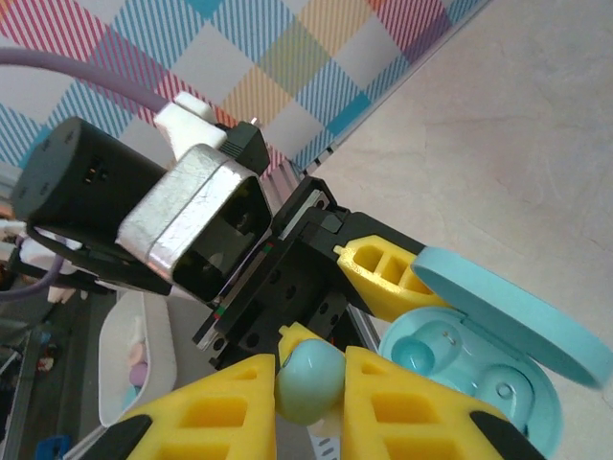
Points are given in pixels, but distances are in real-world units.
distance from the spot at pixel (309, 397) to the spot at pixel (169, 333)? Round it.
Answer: 69 cm.
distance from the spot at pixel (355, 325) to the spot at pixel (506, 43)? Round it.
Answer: 40 cm.
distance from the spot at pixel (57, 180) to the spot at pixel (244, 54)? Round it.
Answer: 45 cm.
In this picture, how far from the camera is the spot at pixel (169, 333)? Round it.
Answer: 71 cm.
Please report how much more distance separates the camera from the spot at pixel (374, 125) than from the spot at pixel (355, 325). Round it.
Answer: 12 cm.
